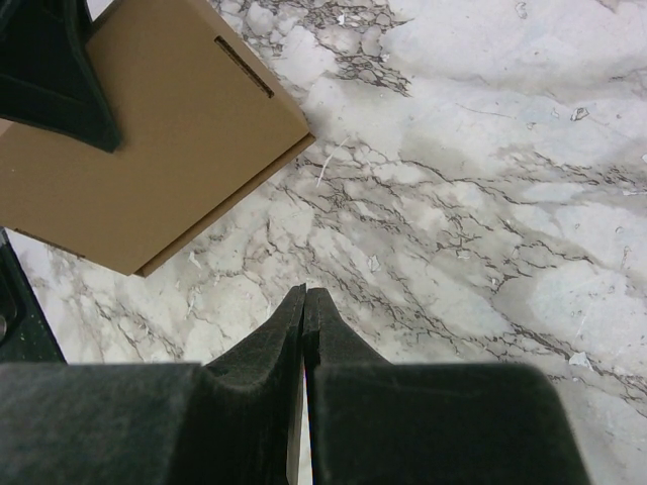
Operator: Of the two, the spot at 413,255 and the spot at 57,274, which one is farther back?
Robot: The spot at 57,274
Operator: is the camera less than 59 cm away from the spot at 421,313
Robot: Yes
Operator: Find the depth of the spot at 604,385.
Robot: 19 cm
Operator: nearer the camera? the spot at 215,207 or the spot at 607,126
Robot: The spot at 607,126
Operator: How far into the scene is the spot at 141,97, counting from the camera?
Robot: 23 cm
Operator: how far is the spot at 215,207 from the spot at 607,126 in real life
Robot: 27 cm
